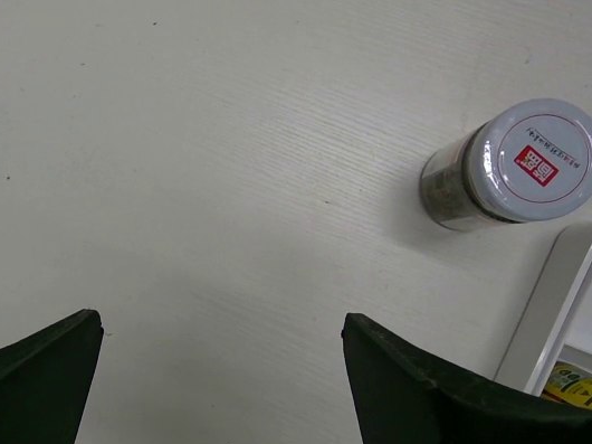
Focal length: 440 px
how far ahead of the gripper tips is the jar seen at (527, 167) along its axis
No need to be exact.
That'd be 10 cm.
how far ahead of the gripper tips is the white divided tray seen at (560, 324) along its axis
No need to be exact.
That'd be 7 cm.
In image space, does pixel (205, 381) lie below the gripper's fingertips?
Yes.
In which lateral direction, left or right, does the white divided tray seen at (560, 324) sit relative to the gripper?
I'd say right.
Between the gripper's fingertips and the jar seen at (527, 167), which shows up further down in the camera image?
The gripper's fingertips are further down in the camera image.
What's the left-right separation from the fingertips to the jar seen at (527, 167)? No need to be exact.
For the jar seen at (527, 167): 15 cm right.
